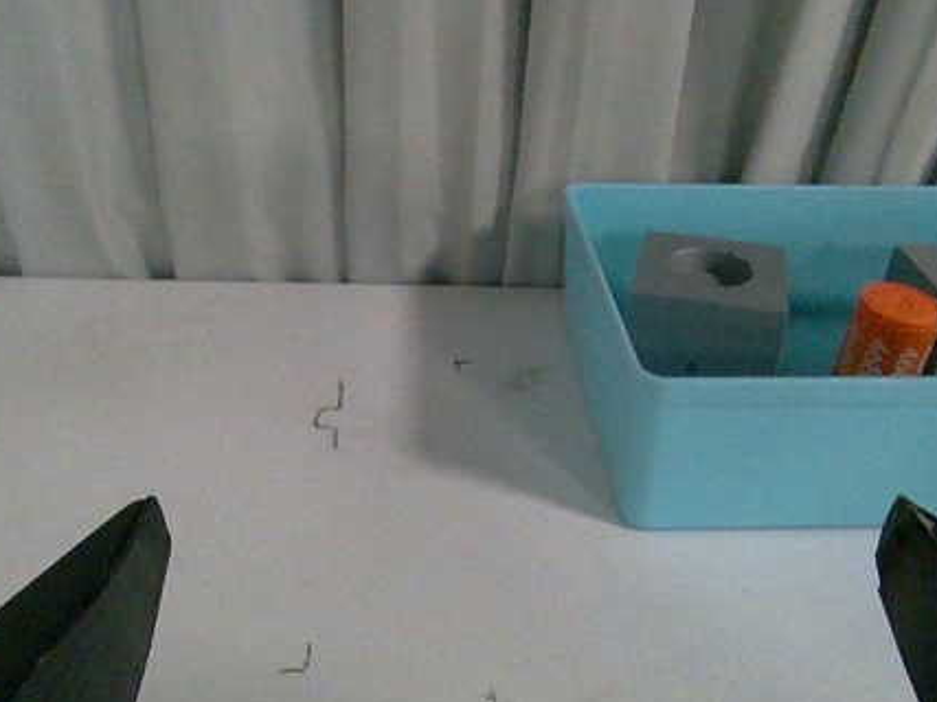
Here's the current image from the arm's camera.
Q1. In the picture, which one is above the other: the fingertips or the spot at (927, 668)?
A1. The fingertips.

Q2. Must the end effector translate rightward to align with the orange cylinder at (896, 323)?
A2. Yes.

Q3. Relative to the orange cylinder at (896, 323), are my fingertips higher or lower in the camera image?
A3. Lower.

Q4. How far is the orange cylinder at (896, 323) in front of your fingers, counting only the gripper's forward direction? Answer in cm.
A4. 31.8

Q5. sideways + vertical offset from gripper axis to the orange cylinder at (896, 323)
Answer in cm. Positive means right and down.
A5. 23.9, 15.9

